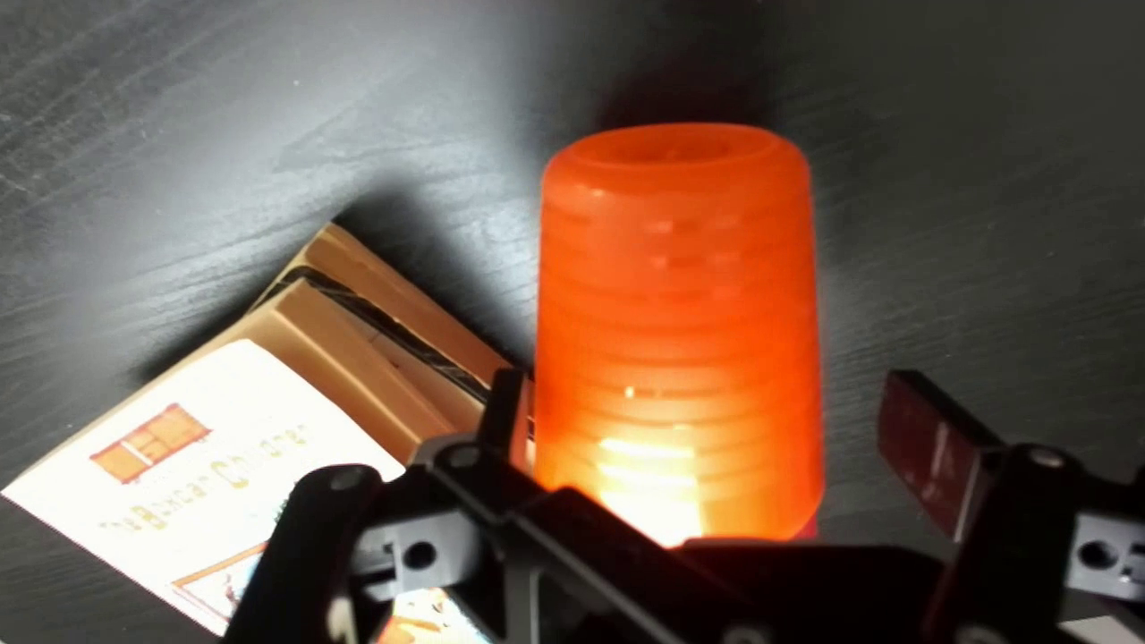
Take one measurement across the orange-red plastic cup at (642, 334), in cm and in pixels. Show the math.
Physical span ≈ 6.2 cm
Edge pixels: (538, 338), (816, 329)
Span in pixels = √((816 - 538)² + (338 - 329)²) = 278 px
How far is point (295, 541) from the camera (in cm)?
9.2
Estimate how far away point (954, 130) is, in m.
0.168
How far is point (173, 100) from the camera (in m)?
0.172
